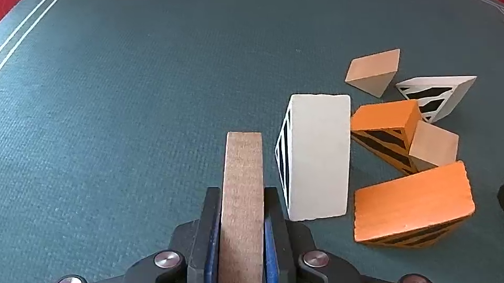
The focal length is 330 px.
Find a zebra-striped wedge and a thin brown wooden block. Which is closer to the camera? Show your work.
Zebra-striped wedge: pixel (438, 93), depth ≈ 18.7 cm
Thin brown wooden block: pixel (242, 164), depth ≈ 11.5 cm
Compare the depths: 11.5 < 18.7
Closer to the camera: thin brown wooden block
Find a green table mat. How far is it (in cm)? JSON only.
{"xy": [112, 85], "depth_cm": 19.1}
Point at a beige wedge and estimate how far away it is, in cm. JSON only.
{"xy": [372, 72], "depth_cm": 20.6}
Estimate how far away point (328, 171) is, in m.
0.146
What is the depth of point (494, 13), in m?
0.393
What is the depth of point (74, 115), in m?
0.173
